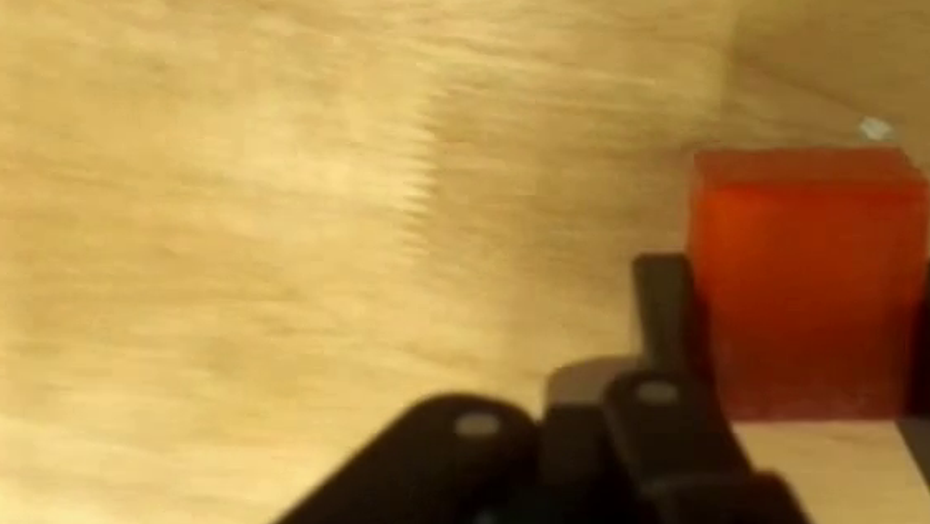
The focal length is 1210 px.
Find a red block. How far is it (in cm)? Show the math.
Location: (805, 212)
Endpoints: (808, 149), (808, 419)
Span in the image = 419 - 149 = 270 px
Physical span ~ 3.6 cm
Distance = focal length * physical span / span in the image = 1210 * 3.6 / 270 = 16.1 cm
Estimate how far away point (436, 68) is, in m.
0.240
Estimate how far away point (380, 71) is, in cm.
24.2
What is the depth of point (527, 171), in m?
0.248
